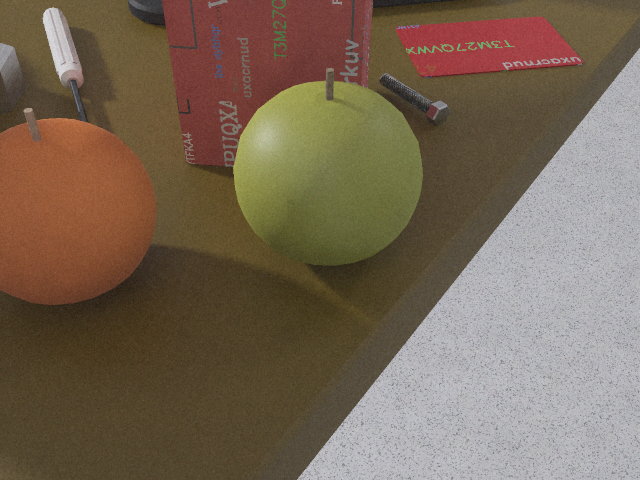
In the depth comparison of the bolt at <417, 100> and the point at <334, 412>, the closer one is the point at <334, 412>.
In the depth comparison of the point at <590, 333> and the card at <486, 47>, the closer one is the card at <486, 47>.
In the depth comparison of the point at <627, 381> and the screwdriver at <65, 56>, the closer one is the screwdriver at <65, 56>.
In the depth comparison of the point at <372, 72> and the point at <203, 105>, the closer one is the point at <203, 105>.
